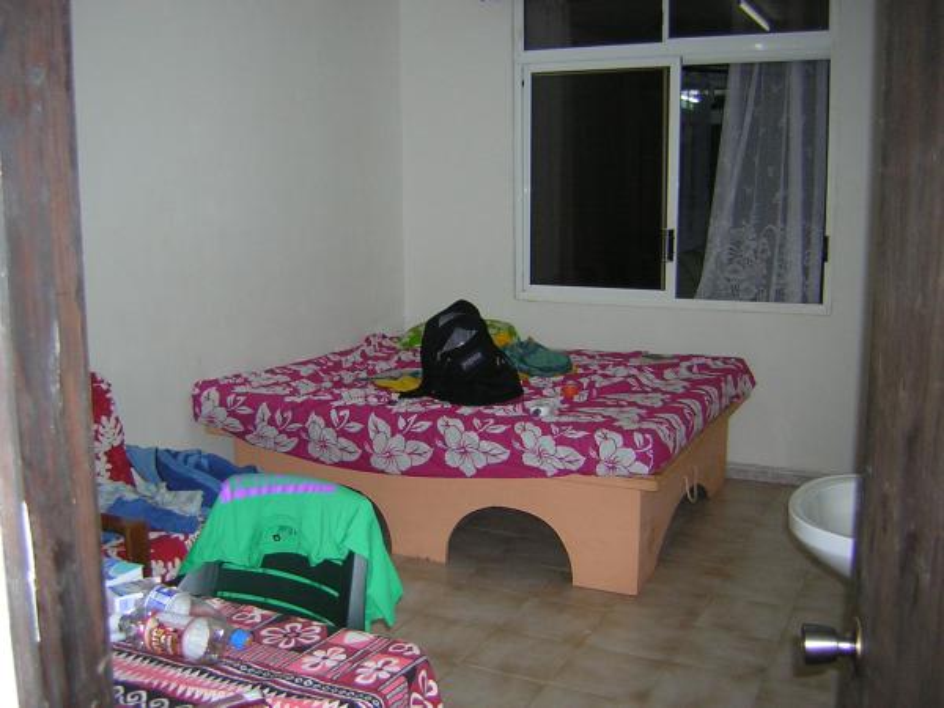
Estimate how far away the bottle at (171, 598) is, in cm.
174.5
